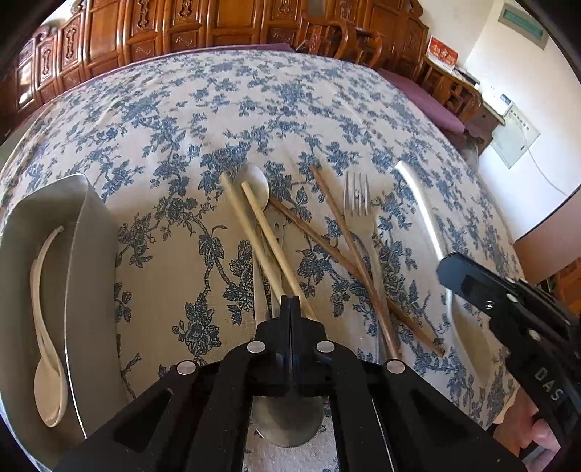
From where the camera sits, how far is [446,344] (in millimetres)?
147

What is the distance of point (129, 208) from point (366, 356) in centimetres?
21.9

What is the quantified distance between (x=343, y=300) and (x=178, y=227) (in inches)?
5.20

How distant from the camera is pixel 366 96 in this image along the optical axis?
33.5 centimetres

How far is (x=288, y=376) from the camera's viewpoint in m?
0.070

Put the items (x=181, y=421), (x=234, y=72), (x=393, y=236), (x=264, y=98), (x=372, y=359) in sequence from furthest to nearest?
1. (x=234, y=72)
2. (x=264, y=98)
3. (x=393, y=236)
4. (x=372, y=359)
5. (x=181, y=421)

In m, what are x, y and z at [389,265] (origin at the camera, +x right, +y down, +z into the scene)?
(0.081, 0.015, 0.172)

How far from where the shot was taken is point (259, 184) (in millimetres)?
173

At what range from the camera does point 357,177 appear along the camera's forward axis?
0.212 m

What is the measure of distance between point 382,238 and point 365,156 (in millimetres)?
110

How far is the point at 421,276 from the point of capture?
172 mm

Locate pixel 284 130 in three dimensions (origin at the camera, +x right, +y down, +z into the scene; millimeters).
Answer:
(-7, -131, 227)

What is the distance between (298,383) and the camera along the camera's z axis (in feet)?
0.220

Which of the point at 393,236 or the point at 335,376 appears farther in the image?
the point at 393,236

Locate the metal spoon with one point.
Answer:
(287,421)

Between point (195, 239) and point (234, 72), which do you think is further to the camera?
point (234, 72)

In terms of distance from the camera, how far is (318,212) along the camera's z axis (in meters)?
0.182

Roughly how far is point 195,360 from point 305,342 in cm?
7.7
